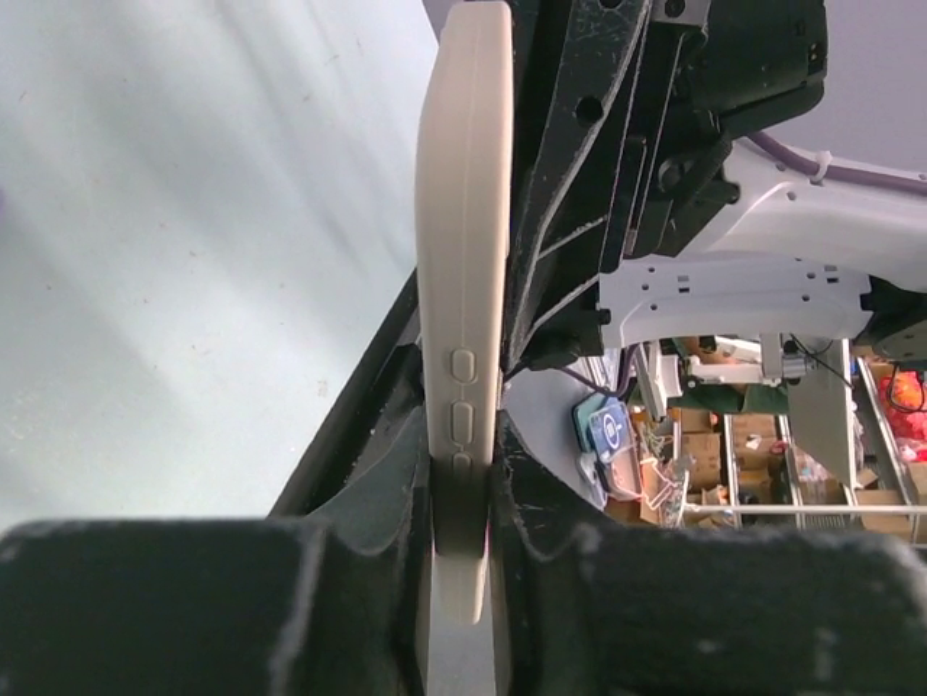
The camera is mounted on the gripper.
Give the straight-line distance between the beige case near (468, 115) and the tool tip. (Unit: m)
0.088
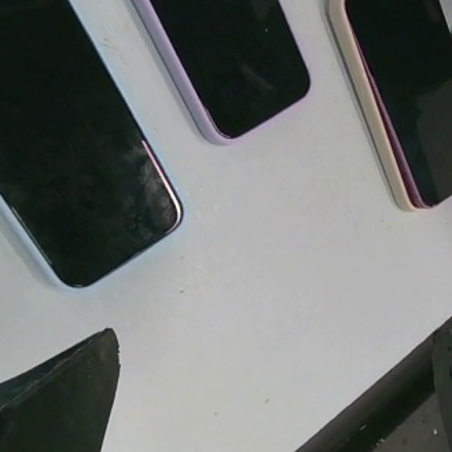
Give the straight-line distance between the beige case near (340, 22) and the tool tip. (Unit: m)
0.243
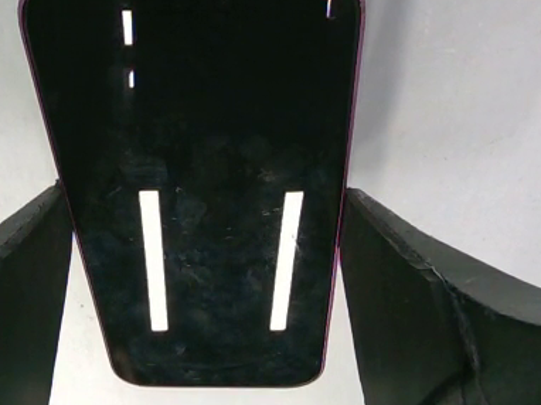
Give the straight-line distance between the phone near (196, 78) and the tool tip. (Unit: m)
0.042
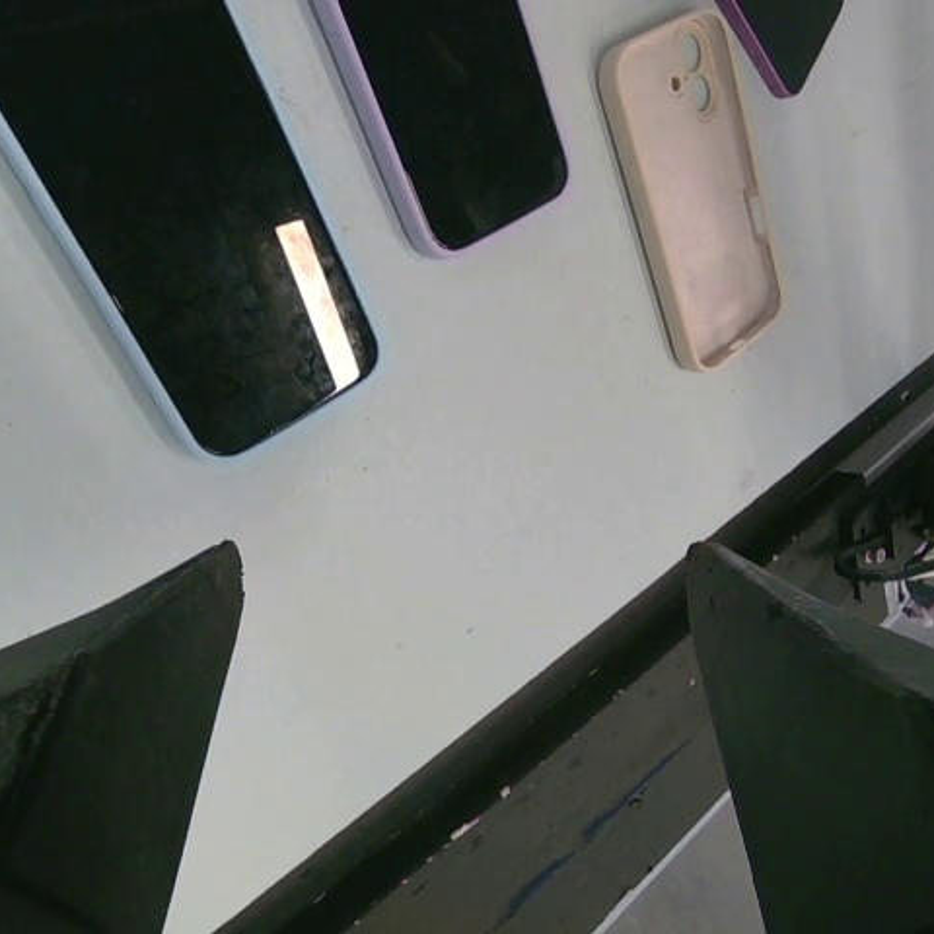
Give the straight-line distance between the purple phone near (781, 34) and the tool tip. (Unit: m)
0.346
